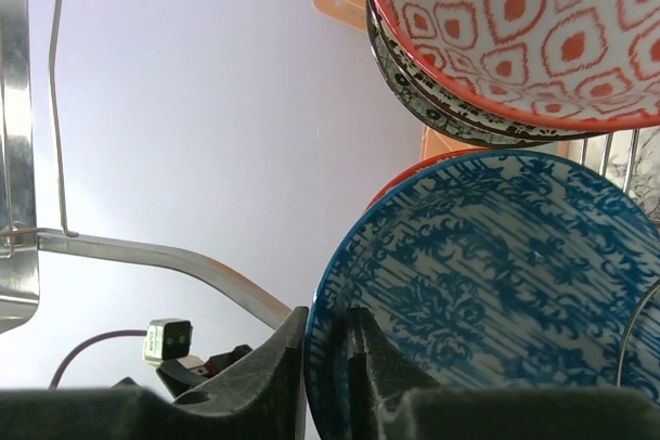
Figure out whether the red-diamond-patterned bowl at [593, 65] lies left or right of the hand.
right

How far to the side of the end effector does the scroll-patterned blue bowl at [504, 266] lie, in centimetres? No need to be exact.
right 6 centimetres

